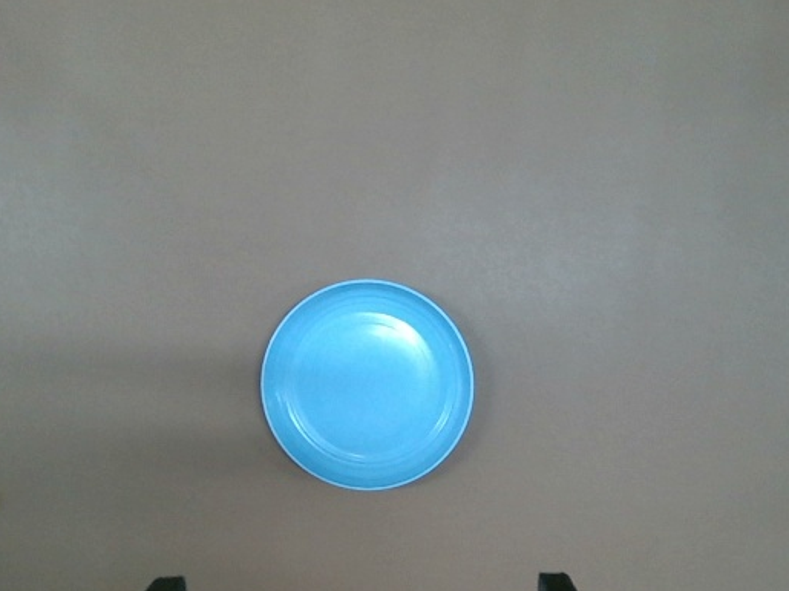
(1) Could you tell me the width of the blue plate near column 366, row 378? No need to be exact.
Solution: roughly 0.20 m
